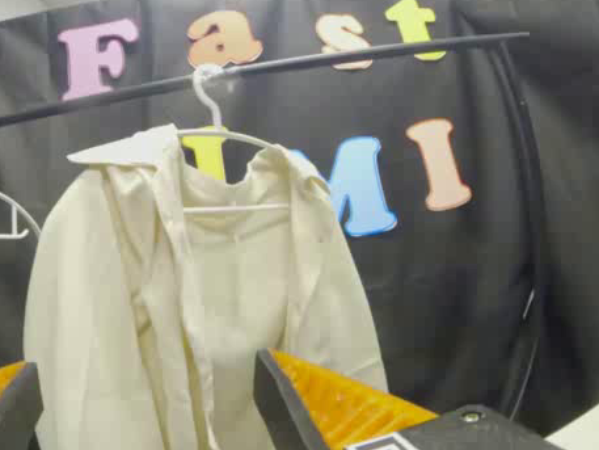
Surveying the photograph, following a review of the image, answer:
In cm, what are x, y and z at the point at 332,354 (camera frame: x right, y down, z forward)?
(5.6, 19.7, 54.9)

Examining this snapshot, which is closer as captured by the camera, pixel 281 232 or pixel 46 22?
pixel 281 232

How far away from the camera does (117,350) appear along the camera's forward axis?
0.349 meters

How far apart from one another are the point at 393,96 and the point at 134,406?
1.101 metres

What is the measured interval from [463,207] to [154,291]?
1035 mm

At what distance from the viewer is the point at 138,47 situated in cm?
116.5

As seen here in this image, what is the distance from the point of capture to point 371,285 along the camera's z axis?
45.01 inches

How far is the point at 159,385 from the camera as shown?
1.272 feet

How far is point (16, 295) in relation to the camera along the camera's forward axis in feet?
2.940

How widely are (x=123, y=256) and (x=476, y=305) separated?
1108 mm

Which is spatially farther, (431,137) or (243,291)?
(431,137)

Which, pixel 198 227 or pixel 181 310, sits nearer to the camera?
pixel 181 310

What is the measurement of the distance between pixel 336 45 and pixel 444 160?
1.660 feet

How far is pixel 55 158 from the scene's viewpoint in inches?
41.43

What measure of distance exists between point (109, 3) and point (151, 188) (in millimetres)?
1289

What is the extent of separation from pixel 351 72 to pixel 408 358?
93.5cm

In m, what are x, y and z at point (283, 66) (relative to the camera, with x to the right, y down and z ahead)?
(-0.010, -0.223, 0.496)

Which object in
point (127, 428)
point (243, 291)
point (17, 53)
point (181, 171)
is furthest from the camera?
point (17, 53)

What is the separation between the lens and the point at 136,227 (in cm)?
36.9

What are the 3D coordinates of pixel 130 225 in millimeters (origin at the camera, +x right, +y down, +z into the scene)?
(-156, 2, 367)

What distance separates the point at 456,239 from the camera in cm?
118.5

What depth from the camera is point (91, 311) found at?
33.2 centimetres

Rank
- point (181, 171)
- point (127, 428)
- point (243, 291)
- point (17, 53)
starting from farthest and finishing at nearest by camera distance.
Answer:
point (17, 53), point (243, 291), point (181, 171), point (127, 428)
